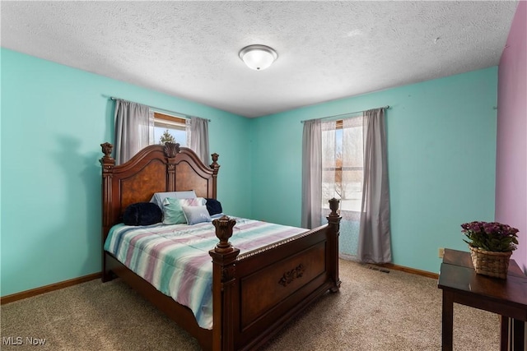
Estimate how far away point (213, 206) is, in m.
3.615
